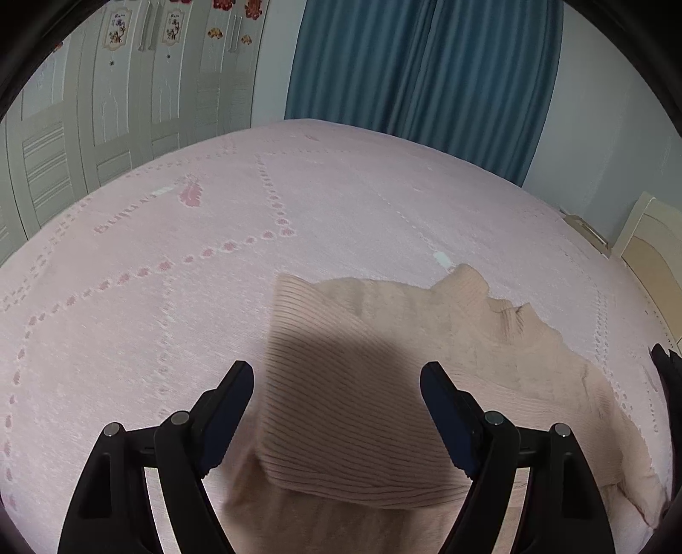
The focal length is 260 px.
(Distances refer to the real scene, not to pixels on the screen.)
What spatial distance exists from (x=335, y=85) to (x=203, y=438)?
2.081 metres

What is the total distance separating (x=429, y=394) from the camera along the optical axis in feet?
0.322

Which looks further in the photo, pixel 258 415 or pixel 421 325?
pixel 421 325

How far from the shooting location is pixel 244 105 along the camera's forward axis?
5.308 feet

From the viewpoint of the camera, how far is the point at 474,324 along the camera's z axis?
0.215 metres

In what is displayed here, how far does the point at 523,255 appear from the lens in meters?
0.402

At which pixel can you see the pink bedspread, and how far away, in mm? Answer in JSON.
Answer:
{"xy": [213, 256], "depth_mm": 246}

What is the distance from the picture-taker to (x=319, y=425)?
12.6 cm

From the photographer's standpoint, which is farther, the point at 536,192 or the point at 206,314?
the point at 536,192

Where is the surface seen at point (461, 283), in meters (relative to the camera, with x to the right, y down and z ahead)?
(0.122, -0.012, 0.236)

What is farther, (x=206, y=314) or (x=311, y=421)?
(x=206, y=314)

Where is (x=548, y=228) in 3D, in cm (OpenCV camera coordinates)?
(70.9, -22.6, 64.2)

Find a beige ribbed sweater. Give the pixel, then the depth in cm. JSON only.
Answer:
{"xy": [384, 384], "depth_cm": 15.7}

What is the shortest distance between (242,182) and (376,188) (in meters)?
0.243

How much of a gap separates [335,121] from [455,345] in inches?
77.41

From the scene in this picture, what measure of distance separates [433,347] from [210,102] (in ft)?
6.459

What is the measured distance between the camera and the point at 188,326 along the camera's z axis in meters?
0.182

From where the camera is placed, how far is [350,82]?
140.4 centimetres

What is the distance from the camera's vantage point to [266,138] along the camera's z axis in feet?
2.214
